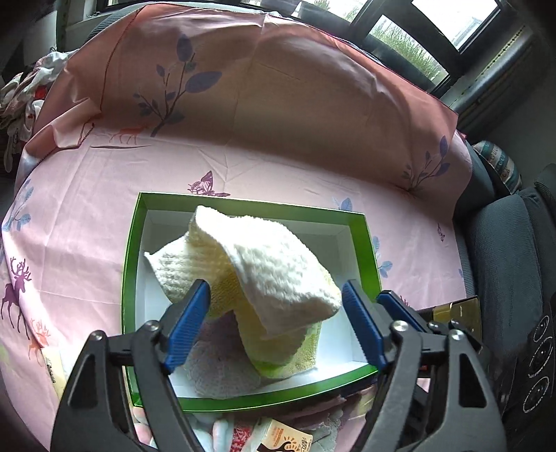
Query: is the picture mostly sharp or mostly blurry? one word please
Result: sharp
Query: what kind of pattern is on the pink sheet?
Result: it has leafy sprigs and small animals like deer printed on it.
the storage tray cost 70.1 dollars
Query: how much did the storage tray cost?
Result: 70.1 dollars
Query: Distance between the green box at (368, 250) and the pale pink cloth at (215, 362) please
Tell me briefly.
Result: Somewhere around 0.214 m.
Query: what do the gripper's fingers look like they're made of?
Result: they look like black plastic, with blue pads on the inner sides.
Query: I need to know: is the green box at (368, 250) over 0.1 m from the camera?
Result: yes
